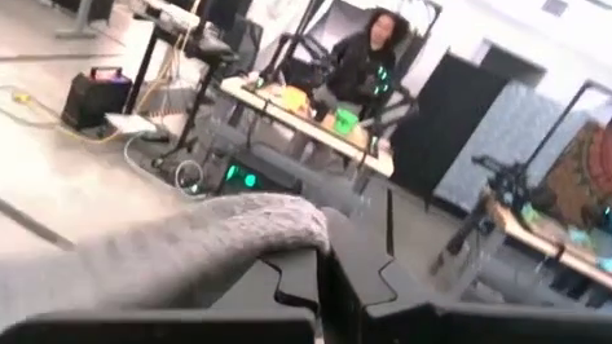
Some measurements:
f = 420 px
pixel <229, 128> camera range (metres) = 2.21
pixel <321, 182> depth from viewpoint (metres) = 2.14
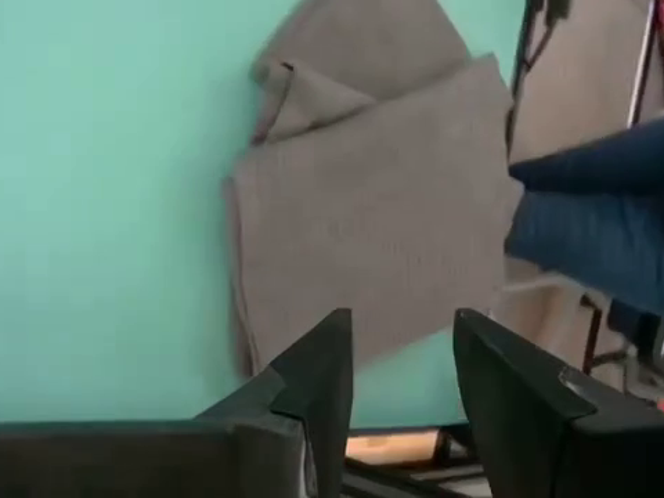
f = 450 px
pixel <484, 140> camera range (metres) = 0.38
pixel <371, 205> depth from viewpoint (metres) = 0.33
